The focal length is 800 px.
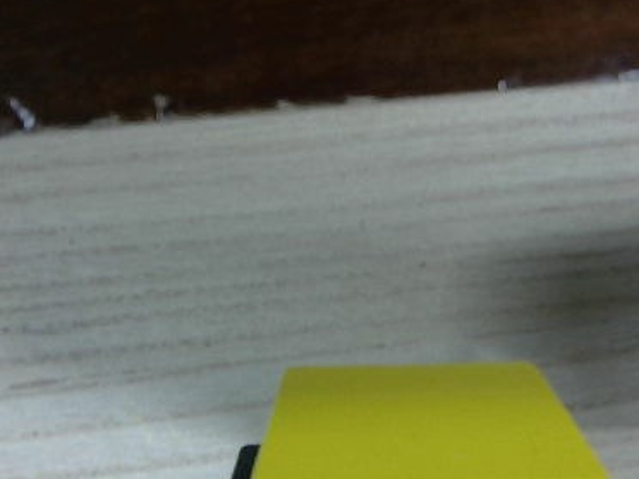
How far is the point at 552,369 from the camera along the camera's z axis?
0.699 feet

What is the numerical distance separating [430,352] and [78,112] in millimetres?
126

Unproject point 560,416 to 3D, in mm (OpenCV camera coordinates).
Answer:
(39, 29, 130)

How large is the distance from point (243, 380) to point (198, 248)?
37 millimetres

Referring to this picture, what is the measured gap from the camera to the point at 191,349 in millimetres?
213

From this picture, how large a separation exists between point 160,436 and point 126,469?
1.3 cm

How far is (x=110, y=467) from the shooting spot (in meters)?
0.218

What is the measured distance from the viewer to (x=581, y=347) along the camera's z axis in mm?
212

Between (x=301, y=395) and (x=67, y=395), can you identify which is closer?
(x=301, y=395)

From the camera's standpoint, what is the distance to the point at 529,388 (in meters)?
0.141

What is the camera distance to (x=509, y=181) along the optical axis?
20.5 cm

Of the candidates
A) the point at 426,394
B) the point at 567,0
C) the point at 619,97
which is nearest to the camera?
the point at 567,0

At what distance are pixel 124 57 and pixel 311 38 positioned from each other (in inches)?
1.07

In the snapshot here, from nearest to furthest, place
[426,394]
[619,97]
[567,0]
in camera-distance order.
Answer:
[567,0]
[426,394]
[619,97]

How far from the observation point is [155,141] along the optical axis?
204 millimetres

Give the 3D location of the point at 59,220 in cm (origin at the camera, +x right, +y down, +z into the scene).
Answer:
(-6.7, -0.5, 20.7)

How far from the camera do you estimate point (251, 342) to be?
0.212 metres

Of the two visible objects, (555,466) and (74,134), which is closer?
(555,466)

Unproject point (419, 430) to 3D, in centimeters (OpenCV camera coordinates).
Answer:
(1.6, 3.0, 12.7)

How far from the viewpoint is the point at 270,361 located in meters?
0.213

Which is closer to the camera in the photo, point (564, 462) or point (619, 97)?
point (564, 462)

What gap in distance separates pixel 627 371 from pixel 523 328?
0.102 feet

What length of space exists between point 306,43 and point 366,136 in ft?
0.295
